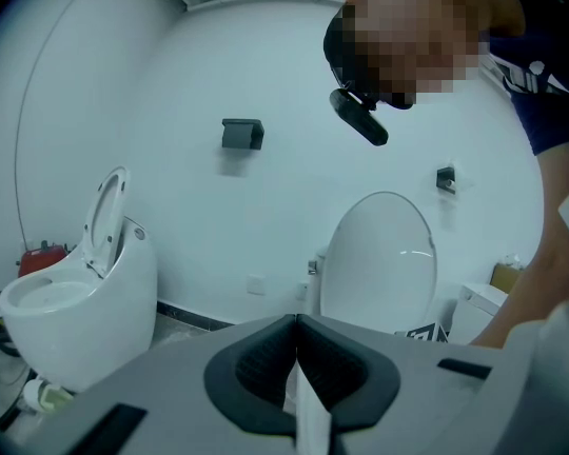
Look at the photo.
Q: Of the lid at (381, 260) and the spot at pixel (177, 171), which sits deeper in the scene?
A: The spot at pixel (177, 171)
